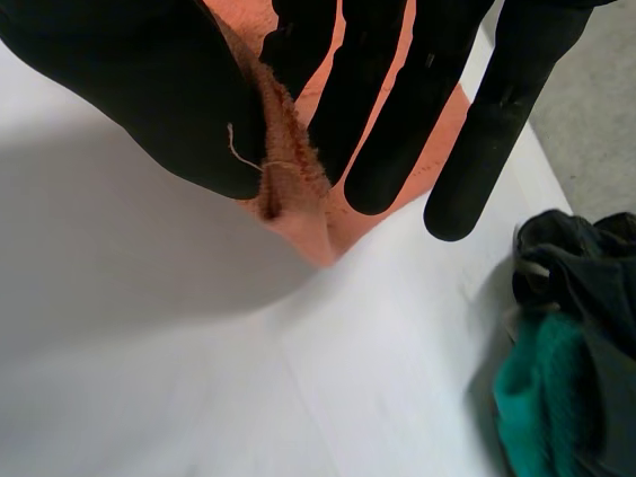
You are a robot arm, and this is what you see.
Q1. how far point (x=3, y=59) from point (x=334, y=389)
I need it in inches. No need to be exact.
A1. 7 in

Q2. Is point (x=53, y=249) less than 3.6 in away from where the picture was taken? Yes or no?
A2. No.

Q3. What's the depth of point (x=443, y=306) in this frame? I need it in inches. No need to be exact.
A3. Its depth is about 11 in.

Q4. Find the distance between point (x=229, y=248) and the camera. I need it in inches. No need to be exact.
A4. Maybe 7 in.

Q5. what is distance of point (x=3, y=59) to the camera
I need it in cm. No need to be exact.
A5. 14 cm, roughly.

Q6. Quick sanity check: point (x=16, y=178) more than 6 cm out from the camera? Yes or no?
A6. Yes.

